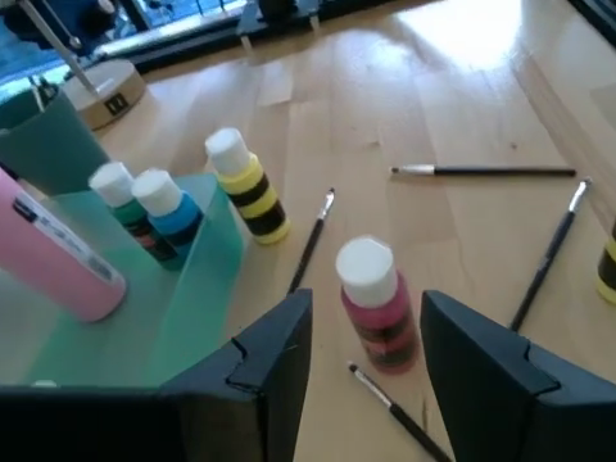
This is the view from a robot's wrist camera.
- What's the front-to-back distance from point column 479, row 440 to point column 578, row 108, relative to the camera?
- 27.5 centimetres.
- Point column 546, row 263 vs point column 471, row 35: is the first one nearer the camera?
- Yes.
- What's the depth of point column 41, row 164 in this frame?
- 37.8 centimetres.
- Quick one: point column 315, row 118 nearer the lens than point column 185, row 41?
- Yes.
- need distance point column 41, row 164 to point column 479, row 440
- 41.7 centimetres.
